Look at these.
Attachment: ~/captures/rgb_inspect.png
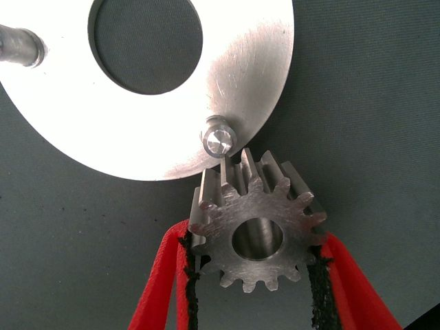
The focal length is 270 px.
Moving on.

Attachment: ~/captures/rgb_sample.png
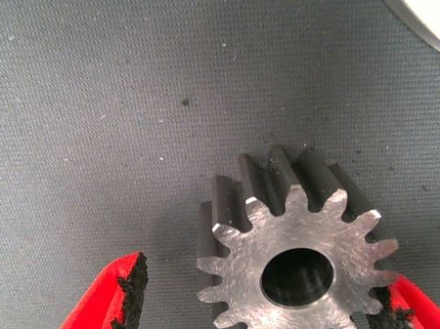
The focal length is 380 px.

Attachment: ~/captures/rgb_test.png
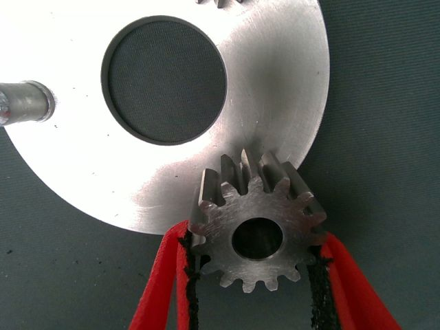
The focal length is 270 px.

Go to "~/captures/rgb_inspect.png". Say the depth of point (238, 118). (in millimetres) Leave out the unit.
130

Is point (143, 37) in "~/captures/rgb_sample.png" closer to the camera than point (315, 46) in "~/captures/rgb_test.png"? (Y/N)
Y.

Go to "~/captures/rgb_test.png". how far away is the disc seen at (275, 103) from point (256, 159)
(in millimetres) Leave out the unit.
25

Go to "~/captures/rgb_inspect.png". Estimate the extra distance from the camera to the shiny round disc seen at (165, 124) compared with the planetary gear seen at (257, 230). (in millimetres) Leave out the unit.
44

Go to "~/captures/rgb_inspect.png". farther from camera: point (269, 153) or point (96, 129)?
point (96, 129)

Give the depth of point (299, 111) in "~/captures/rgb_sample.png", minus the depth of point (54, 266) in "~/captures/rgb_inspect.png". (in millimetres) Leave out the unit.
-66

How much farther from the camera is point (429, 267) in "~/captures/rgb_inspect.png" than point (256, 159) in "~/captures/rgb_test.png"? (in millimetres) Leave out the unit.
71

